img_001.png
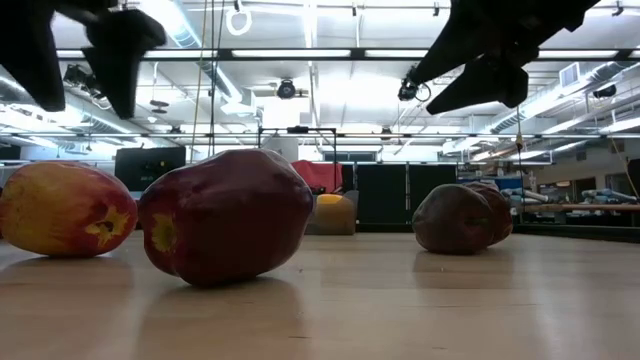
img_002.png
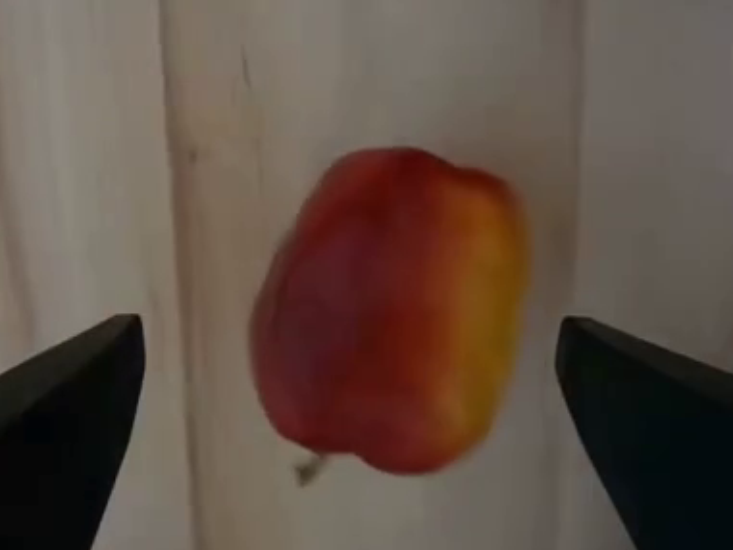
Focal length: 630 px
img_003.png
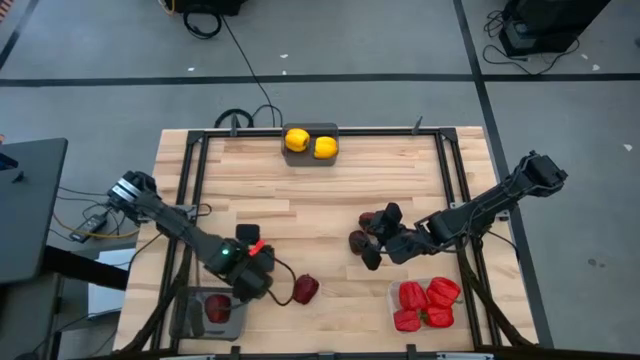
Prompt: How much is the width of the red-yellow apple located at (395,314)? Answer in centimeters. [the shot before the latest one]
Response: Approximately 7.3 cm.

